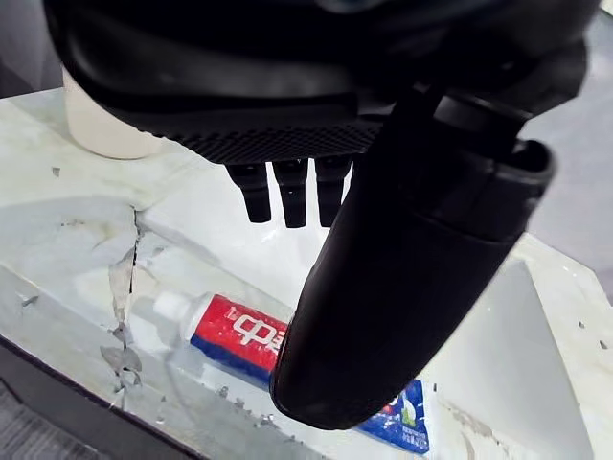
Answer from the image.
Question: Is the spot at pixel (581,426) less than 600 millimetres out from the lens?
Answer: yes

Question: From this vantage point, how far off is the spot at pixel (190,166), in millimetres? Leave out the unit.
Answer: 317

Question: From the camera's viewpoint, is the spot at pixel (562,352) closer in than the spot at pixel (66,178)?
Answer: no

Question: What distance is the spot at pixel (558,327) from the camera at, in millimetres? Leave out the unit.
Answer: 431

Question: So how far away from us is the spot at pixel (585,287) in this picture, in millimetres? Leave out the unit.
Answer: 548

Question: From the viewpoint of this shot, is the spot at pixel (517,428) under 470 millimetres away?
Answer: yes

